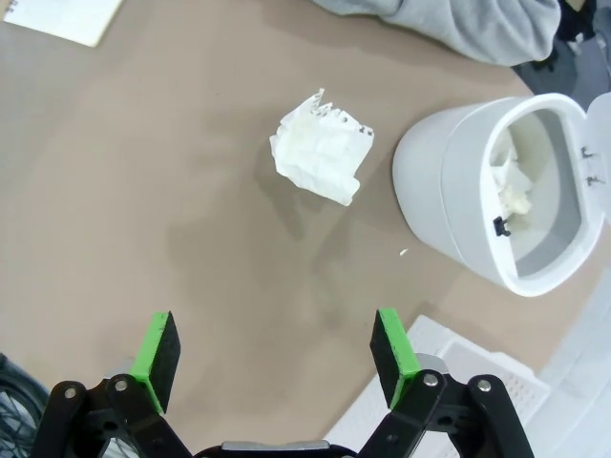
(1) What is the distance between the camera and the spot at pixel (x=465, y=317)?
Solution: Looks like 0.357 m.
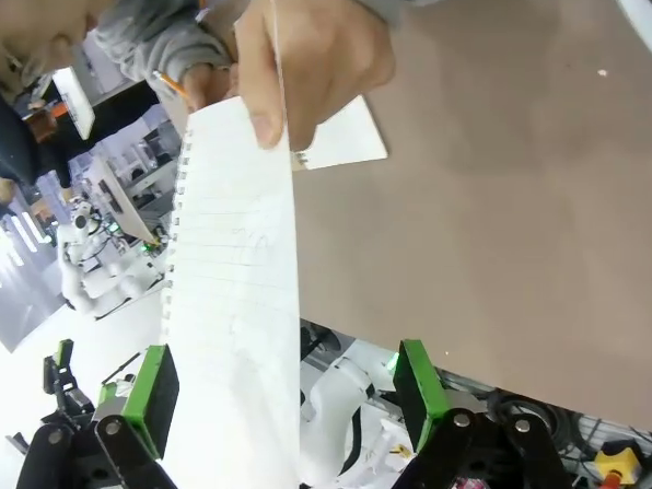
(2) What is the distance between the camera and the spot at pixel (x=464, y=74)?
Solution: Looks like 0.276 m.
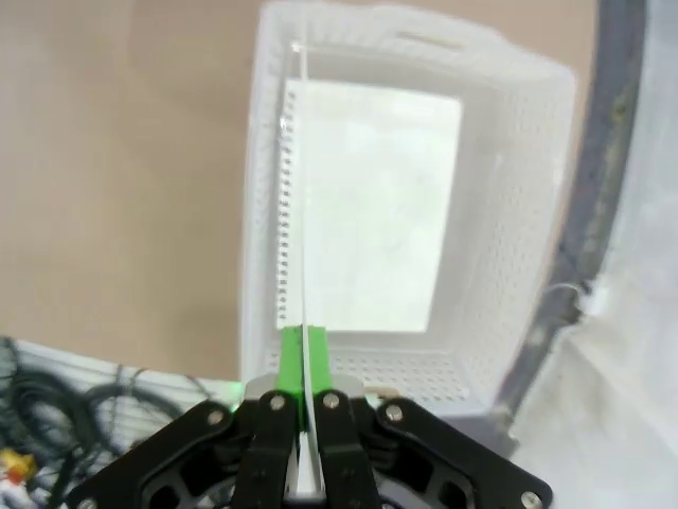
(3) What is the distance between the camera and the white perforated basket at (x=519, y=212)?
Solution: Looks like 0.281 m.
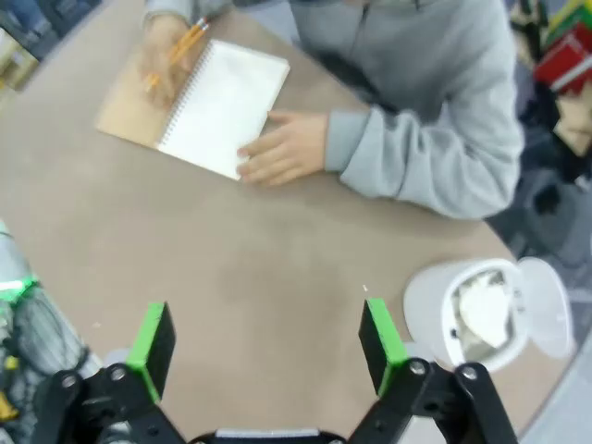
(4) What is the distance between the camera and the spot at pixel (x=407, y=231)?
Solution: Looks like 0.489 m.
